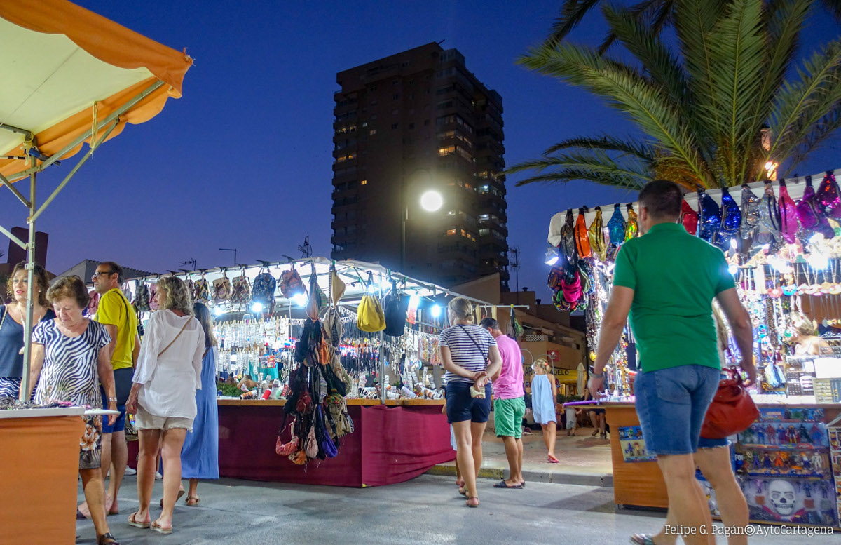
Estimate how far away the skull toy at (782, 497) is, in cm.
478.1
